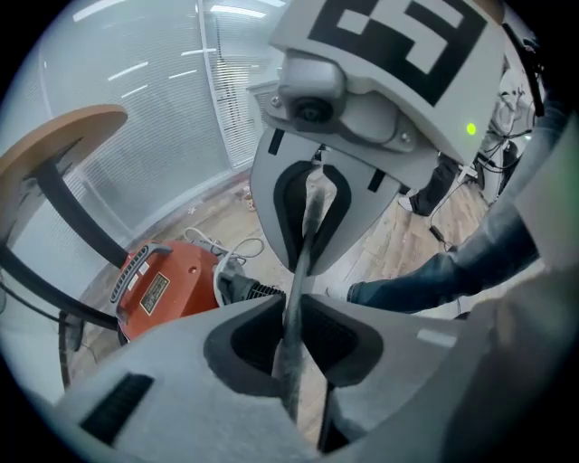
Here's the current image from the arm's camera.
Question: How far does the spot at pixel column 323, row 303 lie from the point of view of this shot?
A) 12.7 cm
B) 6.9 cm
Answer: B

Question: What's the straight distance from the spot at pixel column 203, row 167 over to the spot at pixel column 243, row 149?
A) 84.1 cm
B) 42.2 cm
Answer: B

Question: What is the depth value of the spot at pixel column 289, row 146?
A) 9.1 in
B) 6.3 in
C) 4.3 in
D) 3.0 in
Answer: D

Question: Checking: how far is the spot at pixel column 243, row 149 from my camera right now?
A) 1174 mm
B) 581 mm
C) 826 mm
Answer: A

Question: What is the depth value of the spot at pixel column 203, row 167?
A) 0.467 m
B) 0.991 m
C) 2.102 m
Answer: B

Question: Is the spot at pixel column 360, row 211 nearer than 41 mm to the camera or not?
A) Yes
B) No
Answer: B

